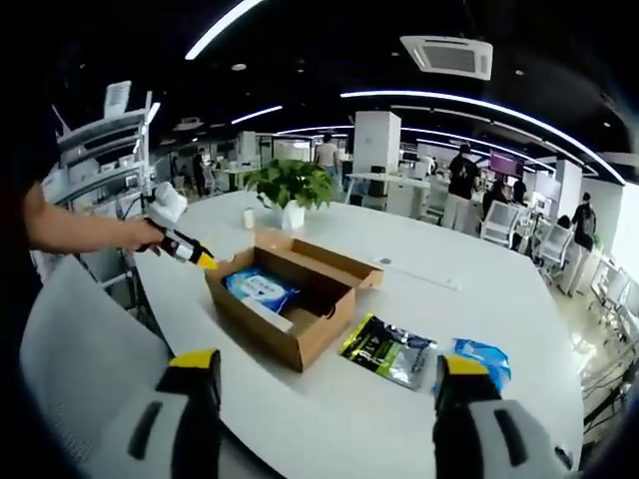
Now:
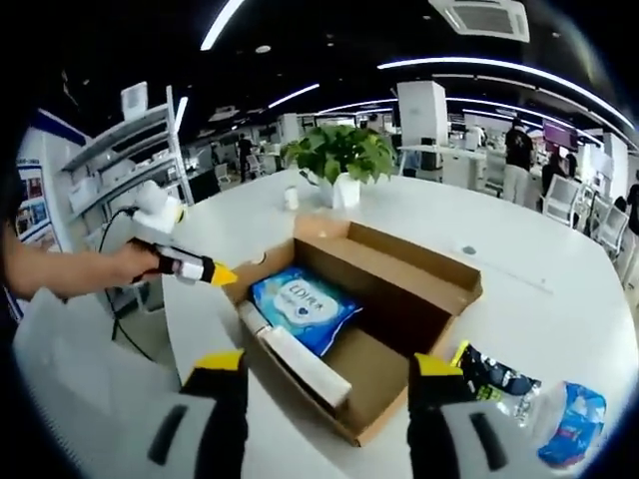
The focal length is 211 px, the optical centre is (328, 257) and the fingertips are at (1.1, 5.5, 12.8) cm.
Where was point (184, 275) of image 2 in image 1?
[177, 254]
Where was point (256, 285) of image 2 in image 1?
[228, 278]
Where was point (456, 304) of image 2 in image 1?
[357, 283]
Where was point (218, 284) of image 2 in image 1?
[201, 267]
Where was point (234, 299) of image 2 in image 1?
[212, 284]
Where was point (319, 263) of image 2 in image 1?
[271, 265]
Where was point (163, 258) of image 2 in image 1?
[165, 238]
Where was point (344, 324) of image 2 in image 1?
[288, 299]
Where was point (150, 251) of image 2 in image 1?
[158, 229]
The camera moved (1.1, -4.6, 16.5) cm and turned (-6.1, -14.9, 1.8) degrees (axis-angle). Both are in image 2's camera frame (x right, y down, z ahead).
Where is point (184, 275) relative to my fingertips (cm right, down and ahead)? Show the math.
In image 1: (177, 254)
Lens distortion: too large to triangulate
Depth by eye ~ 22.7 cm
Right of the camera ~ -18.8 cm
Down from the camera ~ 2.5 cm
Offset = (right, down, depth) - fingertips = (-18.8, 2.5, 22.7) - (1.1, 5.5, 12.8) = (-19.9, -3.0, 9.9) cm
Would closing now pinch that exact spot? no
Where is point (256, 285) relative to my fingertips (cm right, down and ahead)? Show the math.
In image 1: (228, 278)
Lens distortion: too large to triangulate
Depth by eye ~ 33.4 cm
Right of the camera ~ -12.0 cm
Down from the camera ~ 4.8 cm
Offset = (right, down, depth) - fingertips = (-12.0, 4.8, 33.4) - (1.1, 5.5, 12.8) = (-13.1, -0.7, 20.6) cm
Would closing now pinch that exact spot? no
